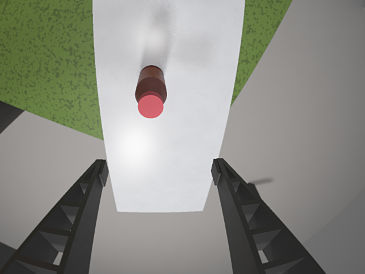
distance camera the bottle at 151,92
Tell me briefly. Close to 22.3 cm.
In this picture, how far from the camera is the spot at 106,153? Tell me briefly. Around 40.6 cm.
Is the spot at 198,213 nearer the camera than the spot at 12,140, or is it the reverse? Tell me briefly. Looks like the spot at 12,140.
Say whether the spot at 98,142 is located less than 200 cm from the camera that shot this. Yes
